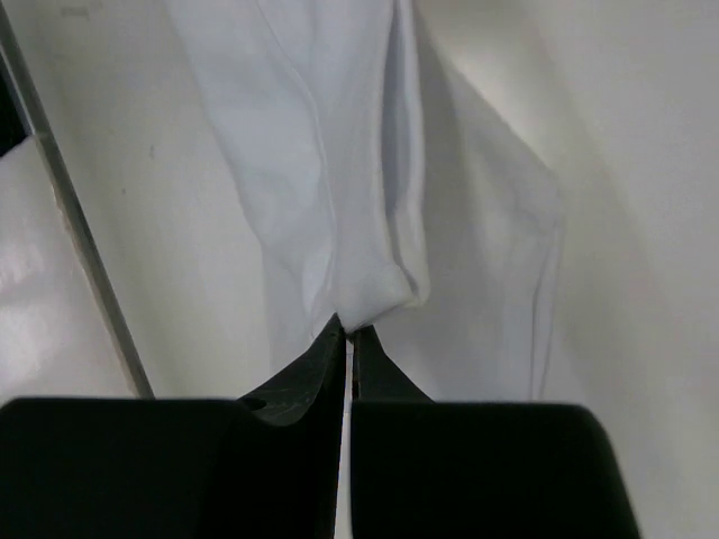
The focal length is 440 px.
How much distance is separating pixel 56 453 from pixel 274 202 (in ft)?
0.801

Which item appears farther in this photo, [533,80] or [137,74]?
[137,74]

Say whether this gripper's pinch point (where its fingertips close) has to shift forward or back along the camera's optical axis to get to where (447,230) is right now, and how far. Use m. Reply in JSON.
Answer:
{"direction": "forward", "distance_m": 0.113}

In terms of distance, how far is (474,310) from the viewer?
0.863 ft

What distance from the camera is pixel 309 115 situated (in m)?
0.229

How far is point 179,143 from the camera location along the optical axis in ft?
1.032

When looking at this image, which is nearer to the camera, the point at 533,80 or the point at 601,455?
the point at 601,455

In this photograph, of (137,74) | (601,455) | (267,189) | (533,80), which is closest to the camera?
(601,455)

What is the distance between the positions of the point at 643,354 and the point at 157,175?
13.26 inches

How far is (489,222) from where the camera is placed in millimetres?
255

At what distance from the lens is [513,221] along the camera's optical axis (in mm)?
251

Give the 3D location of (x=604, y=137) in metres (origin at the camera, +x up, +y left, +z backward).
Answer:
(0.069, -0.125, -0.233)

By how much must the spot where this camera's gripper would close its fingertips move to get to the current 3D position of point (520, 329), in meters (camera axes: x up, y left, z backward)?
(-0.018, -0.093, -0.106)

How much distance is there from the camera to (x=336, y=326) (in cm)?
12.9

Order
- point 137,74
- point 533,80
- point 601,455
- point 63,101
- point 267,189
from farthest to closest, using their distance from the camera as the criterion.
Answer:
point 63,101 > point 137,74 > point 267,189 > point 533,80 > point 601,455

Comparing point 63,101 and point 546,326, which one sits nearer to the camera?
point 546,326

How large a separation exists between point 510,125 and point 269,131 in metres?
0.137

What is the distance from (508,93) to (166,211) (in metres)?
0.247

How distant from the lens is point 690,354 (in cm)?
23.1

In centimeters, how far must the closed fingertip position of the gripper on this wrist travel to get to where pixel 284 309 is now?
15.7

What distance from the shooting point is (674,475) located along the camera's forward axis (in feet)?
0.786

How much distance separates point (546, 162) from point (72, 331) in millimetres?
377

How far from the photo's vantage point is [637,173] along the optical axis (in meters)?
0.230

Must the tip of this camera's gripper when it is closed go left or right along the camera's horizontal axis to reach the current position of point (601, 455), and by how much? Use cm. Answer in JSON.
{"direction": "right", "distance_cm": 2.3}

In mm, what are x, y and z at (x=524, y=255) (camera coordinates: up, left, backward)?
(6, -88, -251)

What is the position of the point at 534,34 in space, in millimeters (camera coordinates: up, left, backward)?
(127, -90, -239)

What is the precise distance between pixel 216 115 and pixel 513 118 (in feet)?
0.590
